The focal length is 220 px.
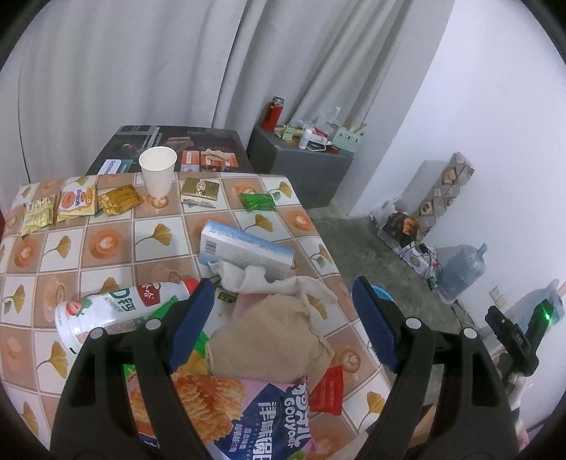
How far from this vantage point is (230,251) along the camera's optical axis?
0.28 m

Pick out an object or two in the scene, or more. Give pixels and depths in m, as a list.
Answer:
- table (106,244): 0.266 m

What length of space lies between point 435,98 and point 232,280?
152.2cm

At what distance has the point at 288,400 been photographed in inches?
6.24

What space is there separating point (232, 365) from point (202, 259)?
177 mm

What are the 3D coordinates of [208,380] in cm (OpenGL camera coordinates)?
(-6.0, -12.3, -13.2)

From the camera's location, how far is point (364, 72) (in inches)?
44.41

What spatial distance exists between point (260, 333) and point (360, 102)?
152.7cm

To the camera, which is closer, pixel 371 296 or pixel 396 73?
pixel 371 296

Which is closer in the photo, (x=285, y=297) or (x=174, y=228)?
(x=285, y=297)

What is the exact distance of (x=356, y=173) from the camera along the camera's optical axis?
4.518ft

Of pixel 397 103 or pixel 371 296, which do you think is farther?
pixel 397 103

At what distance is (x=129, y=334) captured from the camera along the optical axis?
0.06 metres

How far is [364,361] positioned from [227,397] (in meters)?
0.23

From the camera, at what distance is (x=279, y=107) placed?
1014 mm

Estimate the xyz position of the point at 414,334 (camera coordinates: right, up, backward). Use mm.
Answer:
(48, -40, -62)

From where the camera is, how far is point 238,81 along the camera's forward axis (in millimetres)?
835

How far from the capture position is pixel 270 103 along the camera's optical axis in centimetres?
102.0
